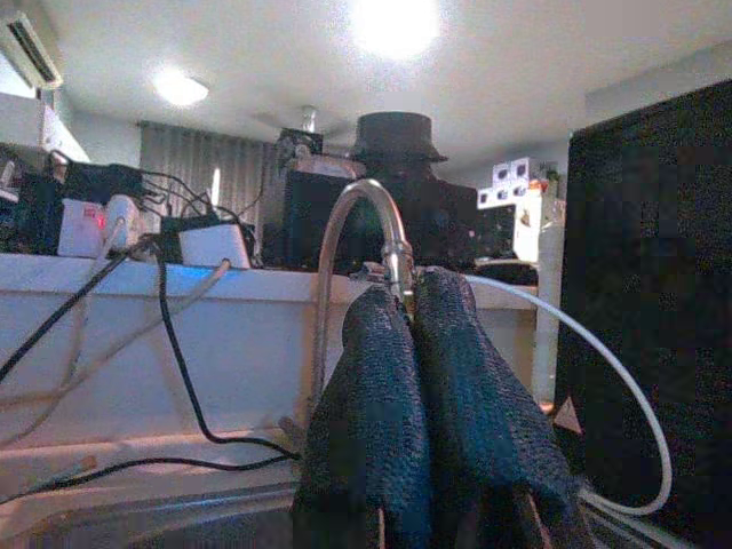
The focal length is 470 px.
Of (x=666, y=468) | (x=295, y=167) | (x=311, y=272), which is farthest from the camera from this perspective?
(x=295, y=167)

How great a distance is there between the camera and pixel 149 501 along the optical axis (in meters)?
0.446

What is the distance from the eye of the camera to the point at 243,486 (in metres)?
0.498

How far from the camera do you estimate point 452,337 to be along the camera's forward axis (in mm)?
75

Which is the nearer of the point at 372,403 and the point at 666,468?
the point at 372,403

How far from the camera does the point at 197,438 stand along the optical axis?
1.712ft

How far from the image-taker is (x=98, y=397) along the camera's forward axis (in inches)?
18.94

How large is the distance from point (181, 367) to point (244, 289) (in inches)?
4.50

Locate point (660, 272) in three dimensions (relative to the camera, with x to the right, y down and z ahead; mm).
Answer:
(292, -5, 458)

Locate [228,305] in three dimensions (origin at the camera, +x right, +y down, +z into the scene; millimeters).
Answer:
(-164, 33, 533)

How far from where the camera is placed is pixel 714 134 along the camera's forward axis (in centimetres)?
41.6

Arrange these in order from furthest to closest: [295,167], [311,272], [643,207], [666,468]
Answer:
1. [295,167]
2. [311,272]
3. [643,207]
4. [666,468]

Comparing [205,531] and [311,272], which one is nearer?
[205,531]

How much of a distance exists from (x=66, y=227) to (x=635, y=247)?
0.608 m

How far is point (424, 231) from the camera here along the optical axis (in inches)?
27.12

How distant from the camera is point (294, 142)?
78.7 centimetres

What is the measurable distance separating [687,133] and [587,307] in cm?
20.3

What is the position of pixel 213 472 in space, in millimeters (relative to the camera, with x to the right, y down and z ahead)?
(-174, 218, 512)

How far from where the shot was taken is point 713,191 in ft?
1.366

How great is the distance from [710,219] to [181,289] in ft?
1.714

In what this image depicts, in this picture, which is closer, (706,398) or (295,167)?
(706,398)

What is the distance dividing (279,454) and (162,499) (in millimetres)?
135
